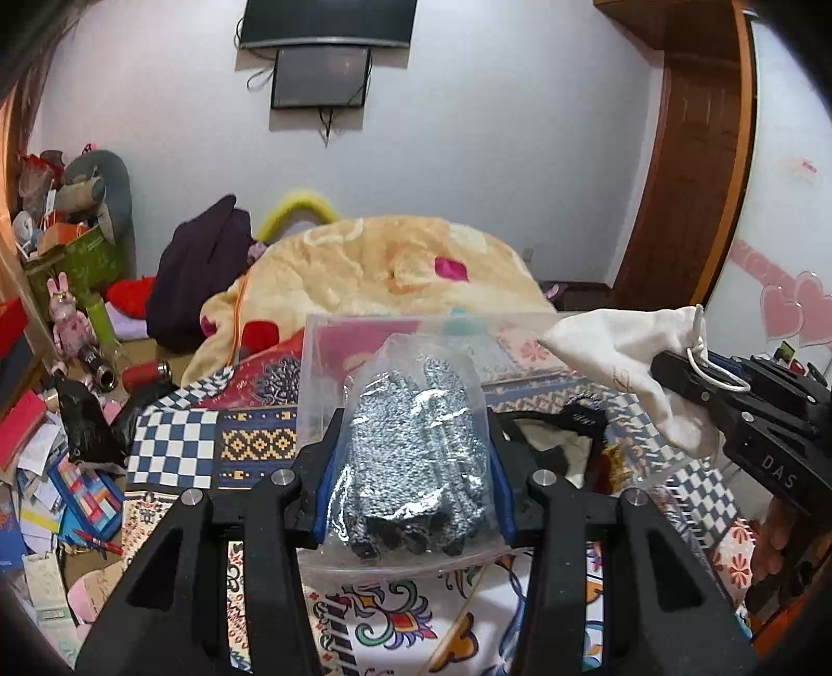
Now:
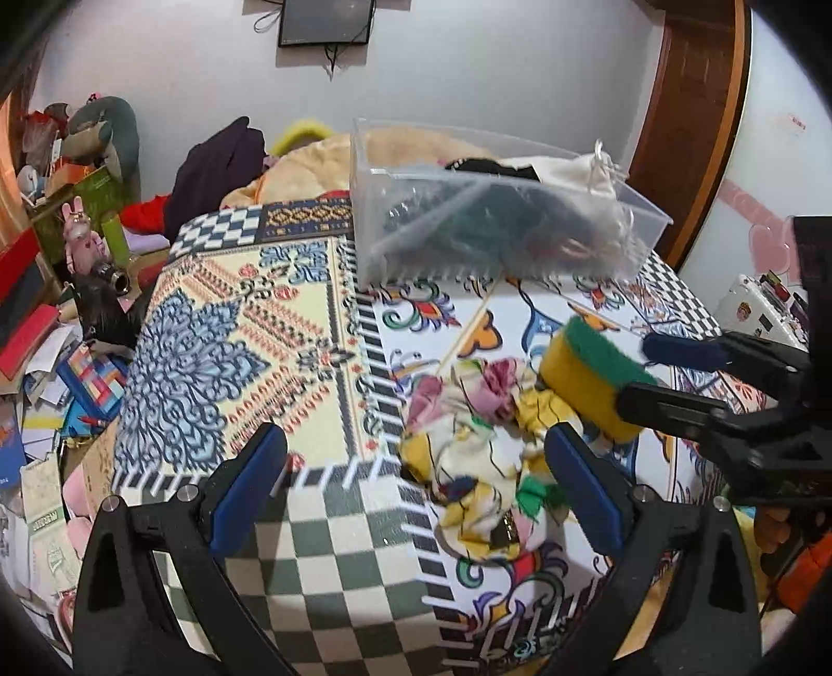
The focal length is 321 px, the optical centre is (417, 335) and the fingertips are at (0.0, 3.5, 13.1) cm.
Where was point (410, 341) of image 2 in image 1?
[384, 658]
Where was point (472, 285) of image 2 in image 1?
[456, 579]
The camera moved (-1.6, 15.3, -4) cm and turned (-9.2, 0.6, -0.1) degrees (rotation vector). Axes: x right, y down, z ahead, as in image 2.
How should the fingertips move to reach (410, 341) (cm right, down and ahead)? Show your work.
Match in image 1: (384, 658)
Lens distortion: too large to triangulate
Depth by eye ≈ 17.1 cm
Right of the camera = (x - centre x) × depth / focal length = (410 - 417) × 17.1 / 321 = -0.4 cm
Down from the camera = (y - centre y) × depth / focal length = (341 - 335) × 17.1 / 321 = 0.3 cm
Offset = (right, down, depth) - fingertips = (-0.4, 0.3, 17.1) - (0.0, 3.5, 13.1) = (-0.4, -3.2, 4.0) cm
Is that point where the fingertips would close? no
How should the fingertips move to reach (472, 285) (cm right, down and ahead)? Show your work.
Match in image 1: (456, 579)
Lens distortion: too large to triangulate
Depth by eye ≈ 21.1 cm
Right of the camera = (x - centre x) × depth / focal length = (472 - 417) × 21.1 / 321 = 3.6 cm
Down from the camera = (y - centre y) × depth / focal length = (285 - 335) × 21.1 / 321 = -3.3 cm
Offset = (right, down, depth) - fingertips = (3.6, -3.3, 21.1) - (0.0, 3.5, 13.1) = (3.6, -6.8, 8.0) cm
Is that point where the fingertips would close? no
